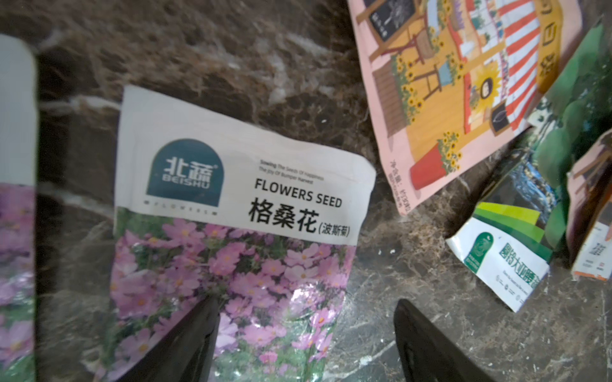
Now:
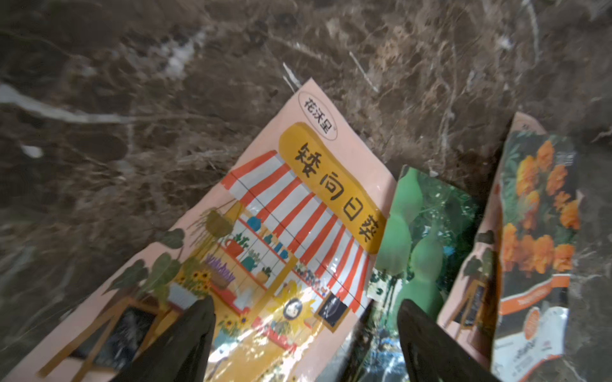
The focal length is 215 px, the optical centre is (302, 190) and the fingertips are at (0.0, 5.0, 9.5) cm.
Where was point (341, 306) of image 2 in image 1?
[505, 120]
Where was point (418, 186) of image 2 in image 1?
[599, 45]
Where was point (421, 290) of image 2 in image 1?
[561, 144]
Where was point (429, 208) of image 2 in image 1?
[596, 72]
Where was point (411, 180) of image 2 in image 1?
[596, 37]
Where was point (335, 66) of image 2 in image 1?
out of view
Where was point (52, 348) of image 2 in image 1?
out of view
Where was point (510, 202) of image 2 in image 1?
out of view
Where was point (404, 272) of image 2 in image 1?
[558, 117]
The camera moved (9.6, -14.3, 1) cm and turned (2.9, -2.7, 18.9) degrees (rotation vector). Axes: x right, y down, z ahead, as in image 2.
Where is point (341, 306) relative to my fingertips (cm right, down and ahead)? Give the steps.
Same point in image 1: (505, 120)
Lens distortion: small
Corrected for the turn = (505, 120) rotated by (-2.9, 2.7, -18.9) degrees = (487, 64)
Shift in y = 64 - 306 = -242 px
Pixels from centre = 64 - 190 = -126 px
Depth = (focal length × move down - pixels from centre × move ahead) / shift = (215 × (-14.3) - (-126) × 1) / (-242) = (-3074.5 - (-126)) / (-242) = -2948.5 / (-242) = 12.2 cm
Right of the camera ≈ 2.2 cm
Down from the camera ≈ 6.2 cm
Offset = (right, down, depth) - fingertips = (2.2, 6.2, 12.2) - (0.0, 5.0, 9.5) = (2.2, 1.2, 2.7) cm
Between the fingers? no
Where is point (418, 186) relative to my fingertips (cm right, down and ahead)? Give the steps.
Same point in image 1: (599, 45)
Lens distortion: small
Corrected for the turn = (599, 45) rotated by (-2.9, 2.7, -18.9) degrees = (552, -38)
Shift in y = -38 - 186 = -224 px
Pixels from centre = -38 - 190 = -228 px
Depth = (focal length × move down - pixels from centre × move ahead) / shift = (215 × (-14.3) - (-228) × 1) / (-224) = (-3074.5 - (-228)) / (-224) = -2846.5 / (-224) = 12.7 cm
Right of the camera = (x - centre x) × depth / focal length = (418 - 302) × 12.7 / 215 = 6.9 cm
Down from the camera = (y - centre y) × depth / focal length = (186 - 190) × 12.7 / 215 = -0.2 cm
Offset = (right, down, depth) - fingertips = (6.9, -0.2, 12.7) - (0.0, 5.0, 9.5) = (6.9, -5.2, 3.2) cm
Between the fingers? no
